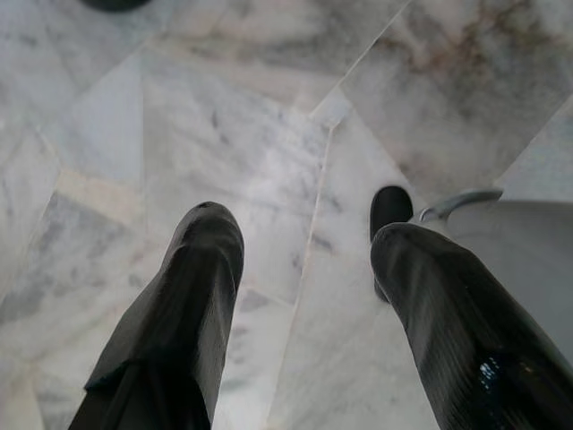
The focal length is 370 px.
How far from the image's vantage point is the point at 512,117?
63.6 centimetres

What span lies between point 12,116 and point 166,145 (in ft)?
1.074

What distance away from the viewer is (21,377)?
0.704 m

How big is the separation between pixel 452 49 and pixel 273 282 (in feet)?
1.733

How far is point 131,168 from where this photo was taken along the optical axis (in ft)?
2.276

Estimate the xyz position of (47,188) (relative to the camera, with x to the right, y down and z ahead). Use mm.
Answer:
(-474, -53, 710)

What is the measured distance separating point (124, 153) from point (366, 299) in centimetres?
53.2

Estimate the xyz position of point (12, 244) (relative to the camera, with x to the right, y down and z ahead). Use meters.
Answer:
(-0.545, 0.056, 0.712)

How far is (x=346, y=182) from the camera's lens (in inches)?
25.84

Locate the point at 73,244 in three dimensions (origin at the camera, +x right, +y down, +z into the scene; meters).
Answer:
(-0.418, 0.055, 0.701)

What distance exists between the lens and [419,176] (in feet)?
2.118

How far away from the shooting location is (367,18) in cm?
65.6

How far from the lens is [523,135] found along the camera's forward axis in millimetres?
635

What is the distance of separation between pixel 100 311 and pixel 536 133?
859 millimetres

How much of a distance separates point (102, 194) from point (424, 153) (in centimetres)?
60.8

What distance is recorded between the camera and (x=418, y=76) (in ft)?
2.125

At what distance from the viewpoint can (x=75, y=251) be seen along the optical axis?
700mm

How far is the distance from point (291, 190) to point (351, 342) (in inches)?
11.69
